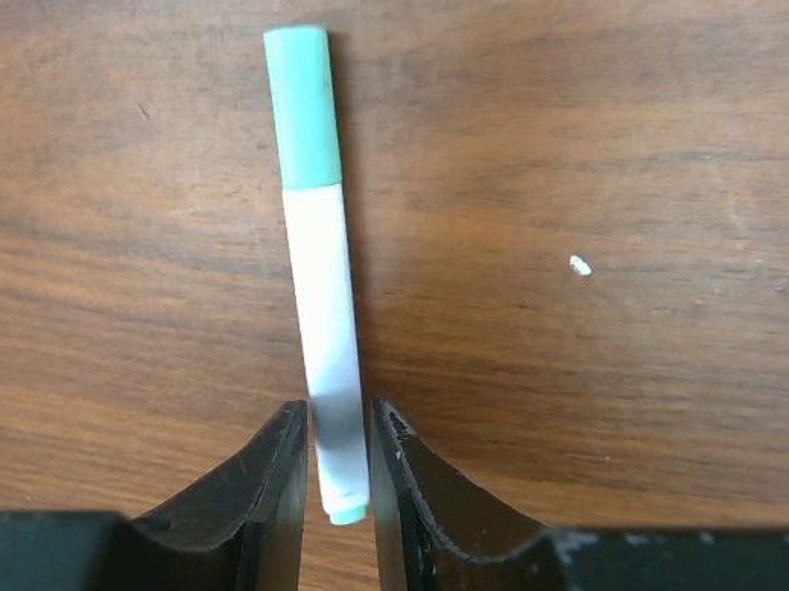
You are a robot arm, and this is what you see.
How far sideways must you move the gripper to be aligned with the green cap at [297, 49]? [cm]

left by 0.7 cm

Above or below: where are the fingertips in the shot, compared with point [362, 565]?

above

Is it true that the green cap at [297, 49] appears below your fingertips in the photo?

no

